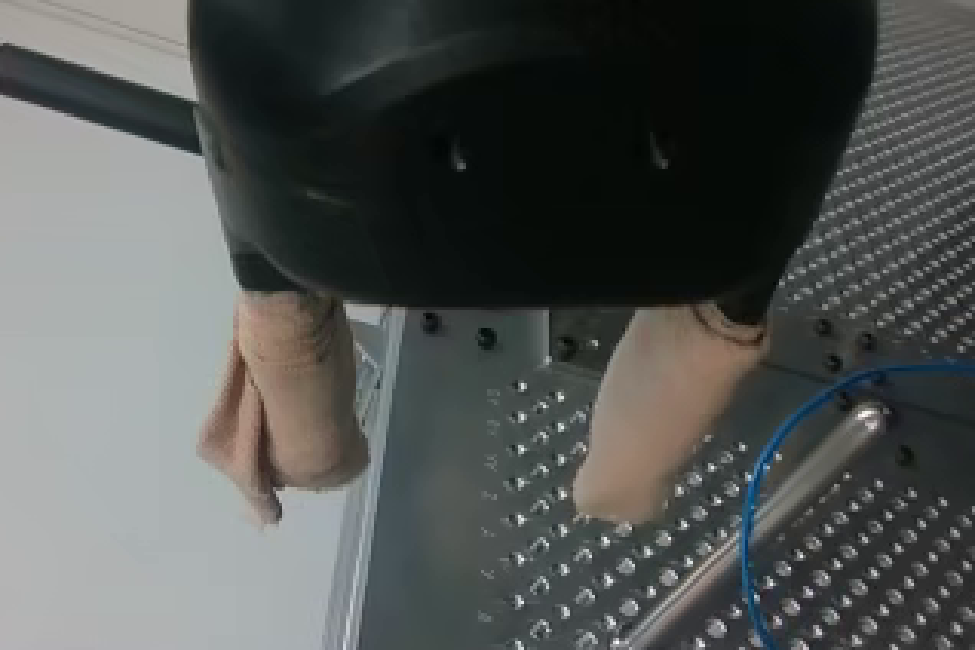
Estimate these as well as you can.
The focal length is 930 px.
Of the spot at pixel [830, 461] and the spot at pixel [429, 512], the spot at pixel [429, 512] is lower.
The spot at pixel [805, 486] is 0.124 m above the table.
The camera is 0.310 m above the table.
